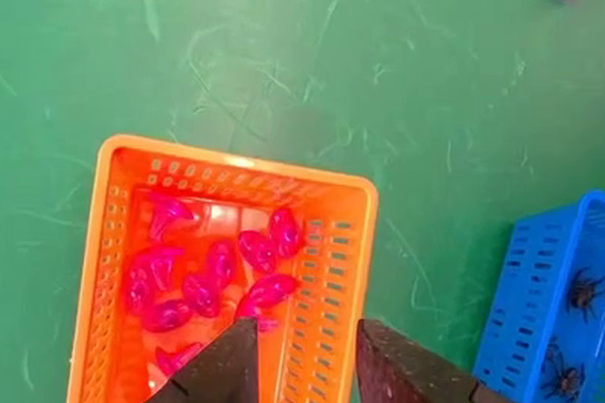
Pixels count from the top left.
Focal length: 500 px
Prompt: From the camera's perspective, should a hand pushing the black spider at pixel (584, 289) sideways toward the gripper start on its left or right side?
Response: right

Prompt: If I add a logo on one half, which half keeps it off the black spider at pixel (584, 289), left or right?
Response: left

